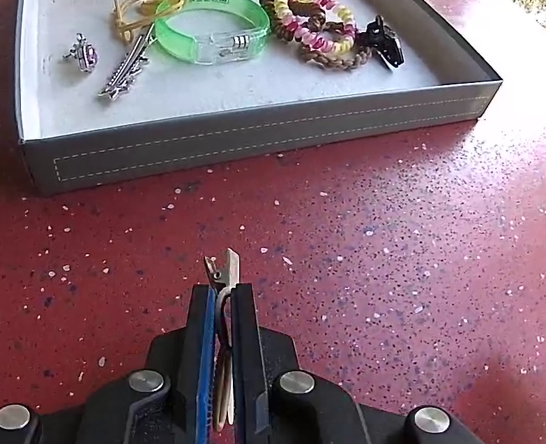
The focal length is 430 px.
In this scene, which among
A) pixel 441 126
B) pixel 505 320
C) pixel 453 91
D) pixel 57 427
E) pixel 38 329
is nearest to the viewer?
pixel 57 427

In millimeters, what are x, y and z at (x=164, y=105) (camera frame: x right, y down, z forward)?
(-57, -61, 217)

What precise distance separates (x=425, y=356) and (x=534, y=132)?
0.735 ft

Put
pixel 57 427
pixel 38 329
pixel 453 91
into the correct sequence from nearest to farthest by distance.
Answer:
pixel 57 427
pixel 38 329
pixel 453 91

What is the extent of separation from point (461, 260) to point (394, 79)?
133 millimetres

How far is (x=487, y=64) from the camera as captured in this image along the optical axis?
26.0cm

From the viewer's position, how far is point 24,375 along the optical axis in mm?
134

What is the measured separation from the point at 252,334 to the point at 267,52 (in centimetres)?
20.9

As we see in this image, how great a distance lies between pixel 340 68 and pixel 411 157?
0.251 feet

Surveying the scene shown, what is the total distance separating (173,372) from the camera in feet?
0.28

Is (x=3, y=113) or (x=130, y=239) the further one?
(x=3, y=113)

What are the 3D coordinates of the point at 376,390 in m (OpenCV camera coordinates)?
(0.043, 0.069, 0.163)

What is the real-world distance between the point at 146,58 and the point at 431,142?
0.586 ft

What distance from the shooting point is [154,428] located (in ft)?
0.23

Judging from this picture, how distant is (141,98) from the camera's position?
0.22 m

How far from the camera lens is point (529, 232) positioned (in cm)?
23.1

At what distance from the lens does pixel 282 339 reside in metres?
0.10

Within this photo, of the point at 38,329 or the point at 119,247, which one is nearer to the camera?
the point at 38,329

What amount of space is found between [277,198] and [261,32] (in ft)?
0.36

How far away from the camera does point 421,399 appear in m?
0.16

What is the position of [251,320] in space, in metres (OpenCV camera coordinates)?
(-0.005, 0.024, 0.101)

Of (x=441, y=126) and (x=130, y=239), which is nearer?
(x=130, y=239)

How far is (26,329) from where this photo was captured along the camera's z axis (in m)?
0.14
